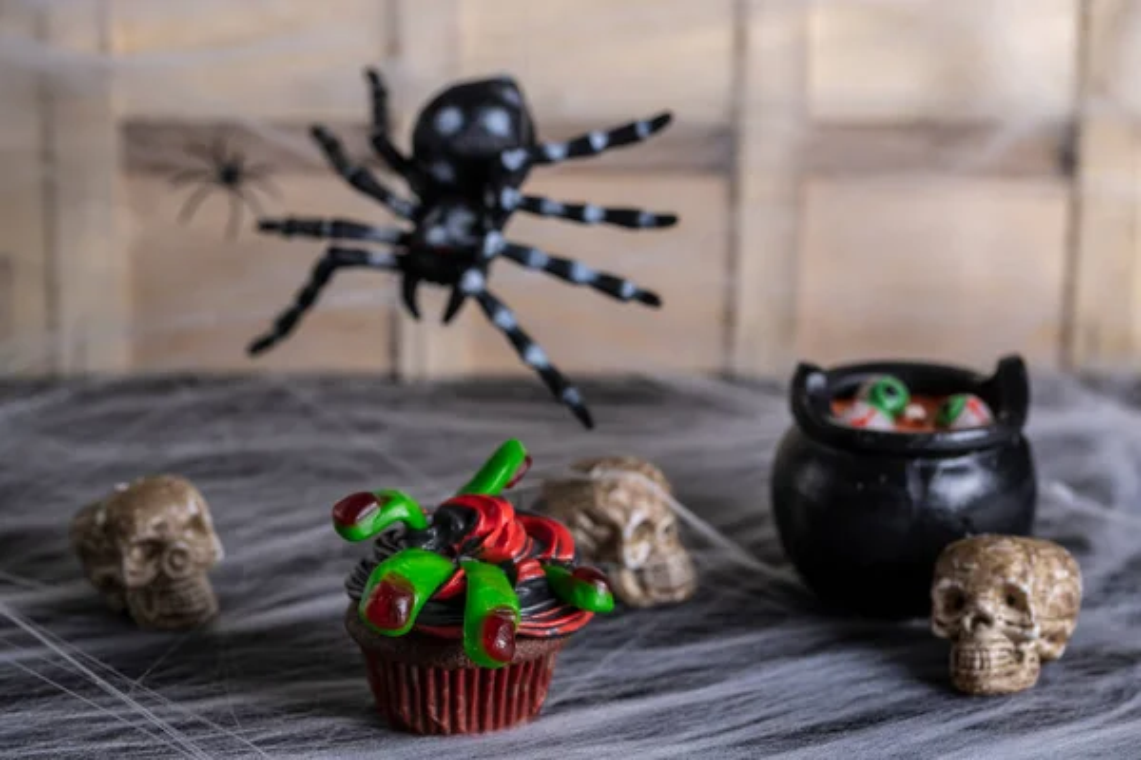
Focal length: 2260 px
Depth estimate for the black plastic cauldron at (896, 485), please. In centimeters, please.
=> 72.9 cm
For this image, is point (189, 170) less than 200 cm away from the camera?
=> yes
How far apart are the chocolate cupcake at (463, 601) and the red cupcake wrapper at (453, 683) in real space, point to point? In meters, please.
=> 0.028 m
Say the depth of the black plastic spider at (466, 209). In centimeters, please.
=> 74.6 cm
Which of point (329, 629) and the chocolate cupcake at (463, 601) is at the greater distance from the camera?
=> point (329, 629)
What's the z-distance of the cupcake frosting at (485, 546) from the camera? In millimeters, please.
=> 664 mm
